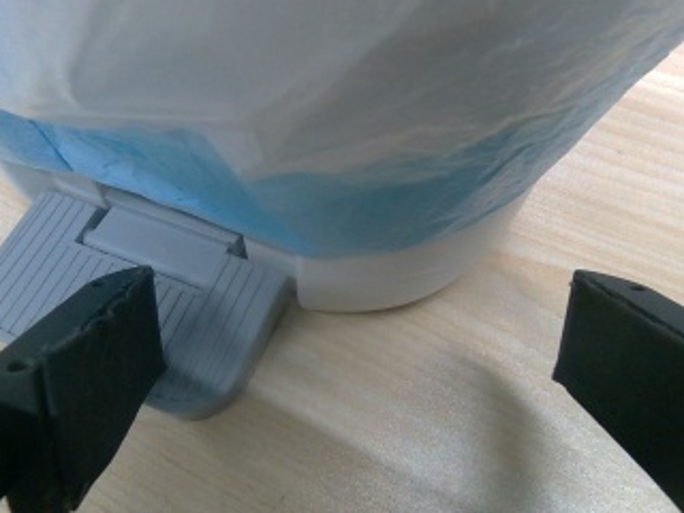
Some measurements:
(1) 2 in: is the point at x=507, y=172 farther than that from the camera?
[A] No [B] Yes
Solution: B
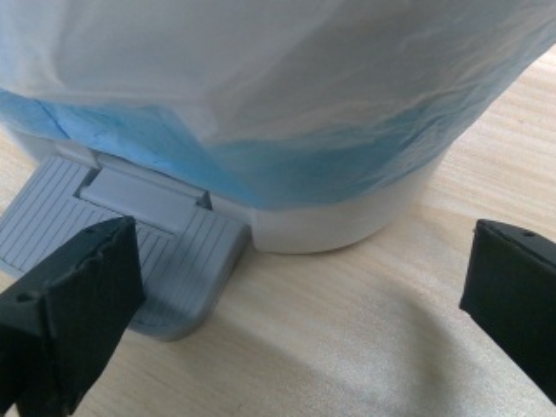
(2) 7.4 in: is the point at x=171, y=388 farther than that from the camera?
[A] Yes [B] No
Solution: B
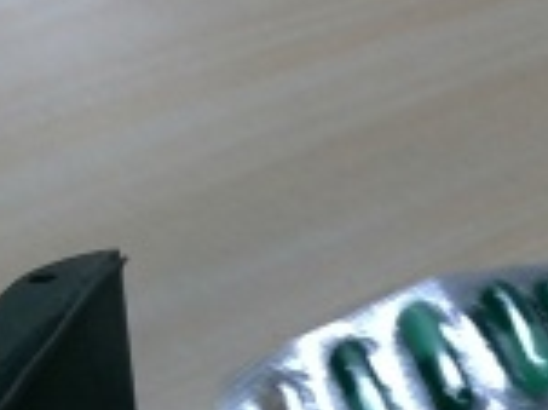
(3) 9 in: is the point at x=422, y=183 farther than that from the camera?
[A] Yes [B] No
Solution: B
